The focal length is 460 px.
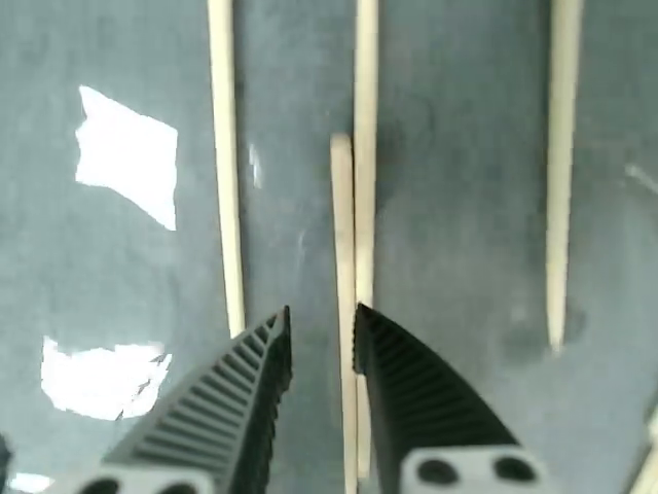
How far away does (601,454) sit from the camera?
20.1cm

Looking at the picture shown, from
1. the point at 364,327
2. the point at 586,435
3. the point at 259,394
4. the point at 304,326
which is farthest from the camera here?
the point at 586,435

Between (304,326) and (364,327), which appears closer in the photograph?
(364,327)

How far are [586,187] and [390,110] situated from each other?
63mm

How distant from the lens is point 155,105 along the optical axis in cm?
12.6

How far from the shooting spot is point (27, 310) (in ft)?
0.543

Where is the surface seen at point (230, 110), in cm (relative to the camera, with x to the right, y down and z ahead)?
(-2.6, -3.7, 12.5)

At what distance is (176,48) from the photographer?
0.387 feet

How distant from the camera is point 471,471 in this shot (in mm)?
71

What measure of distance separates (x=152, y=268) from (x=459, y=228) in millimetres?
100

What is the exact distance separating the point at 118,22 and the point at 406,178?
0.085m

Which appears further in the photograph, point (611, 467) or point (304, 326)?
point (611, 467)

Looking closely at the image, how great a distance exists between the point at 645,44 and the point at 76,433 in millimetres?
245

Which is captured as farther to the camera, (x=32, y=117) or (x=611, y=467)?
(x=611, y=467)

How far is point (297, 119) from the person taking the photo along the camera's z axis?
12.7 cm

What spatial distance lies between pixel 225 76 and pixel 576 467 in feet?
0.705

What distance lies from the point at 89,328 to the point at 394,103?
0.132 m

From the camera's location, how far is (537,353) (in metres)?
0.171

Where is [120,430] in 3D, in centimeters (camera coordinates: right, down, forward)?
(-8.8, 7.8, 19.9)

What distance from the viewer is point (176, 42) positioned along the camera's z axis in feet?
0.384

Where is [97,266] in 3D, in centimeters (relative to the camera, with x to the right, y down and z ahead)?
(-7.7, 0.6, 15.5)

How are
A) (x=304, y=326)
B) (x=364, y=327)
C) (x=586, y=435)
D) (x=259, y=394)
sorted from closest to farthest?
(x=259, y=394)
(x=364, y=327)
(x=304, y=326)
(x=586, y=435)

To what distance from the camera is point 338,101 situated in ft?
0.407
